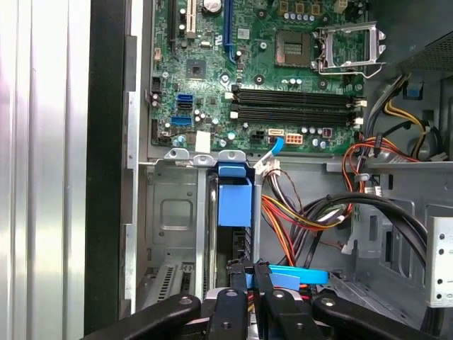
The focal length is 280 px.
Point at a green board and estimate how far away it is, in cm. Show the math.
Pixel: (255, 32)
Endpoints: (153, 76), (359, 76)
Span in the image = 359 - 153 = 206 px
True span ~ 23.7 cm
Depth = focal length * true span / span in the image = 280 * 23.7 / 206 = 32.2 cm
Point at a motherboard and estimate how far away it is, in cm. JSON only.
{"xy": [236, 77], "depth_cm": 31.5}
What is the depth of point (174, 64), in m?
0.31
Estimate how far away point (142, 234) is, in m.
0.30
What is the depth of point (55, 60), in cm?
31.5
